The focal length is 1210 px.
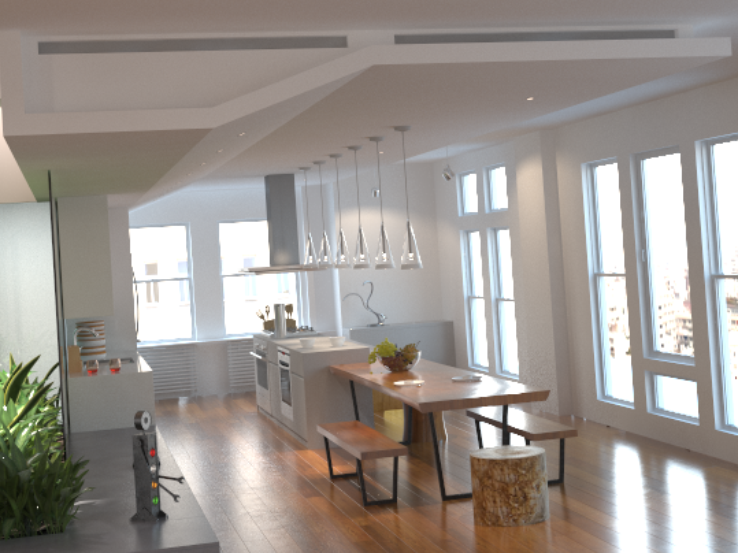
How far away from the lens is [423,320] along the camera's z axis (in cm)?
1527

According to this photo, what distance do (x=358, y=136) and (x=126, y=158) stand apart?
2.72 m

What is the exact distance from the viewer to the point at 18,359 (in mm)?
10366

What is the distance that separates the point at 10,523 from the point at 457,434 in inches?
212

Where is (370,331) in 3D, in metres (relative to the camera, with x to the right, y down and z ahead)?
(0.02, 0.66, 14.67)

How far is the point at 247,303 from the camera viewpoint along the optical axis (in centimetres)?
1539

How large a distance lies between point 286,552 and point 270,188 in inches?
244

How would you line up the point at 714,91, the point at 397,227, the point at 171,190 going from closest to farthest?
the point at 714,91 → the point at 171,190 → the point at 397,227

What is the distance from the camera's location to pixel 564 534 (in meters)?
7.00

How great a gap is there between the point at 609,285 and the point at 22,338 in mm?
5089

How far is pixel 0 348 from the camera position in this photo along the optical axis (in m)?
10.3

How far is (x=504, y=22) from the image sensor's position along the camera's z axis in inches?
220

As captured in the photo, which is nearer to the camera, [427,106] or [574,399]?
[427,106]

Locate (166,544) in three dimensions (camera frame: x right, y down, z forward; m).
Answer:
(-0.95, 1.26, 5.81)

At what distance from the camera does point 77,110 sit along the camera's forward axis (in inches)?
207

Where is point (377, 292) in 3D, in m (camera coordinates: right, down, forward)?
(0.10, 0.19, 15.12)

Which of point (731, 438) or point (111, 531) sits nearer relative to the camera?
point (111, 531)

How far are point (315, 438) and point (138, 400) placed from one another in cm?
157

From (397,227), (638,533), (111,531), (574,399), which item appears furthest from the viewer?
(397,227)

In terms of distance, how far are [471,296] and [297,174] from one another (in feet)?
9.09

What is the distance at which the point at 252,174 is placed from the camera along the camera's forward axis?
40.9 ft

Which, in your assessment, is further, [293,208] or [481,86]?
[293,208]

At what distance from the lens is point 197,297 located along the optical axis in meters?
15.1
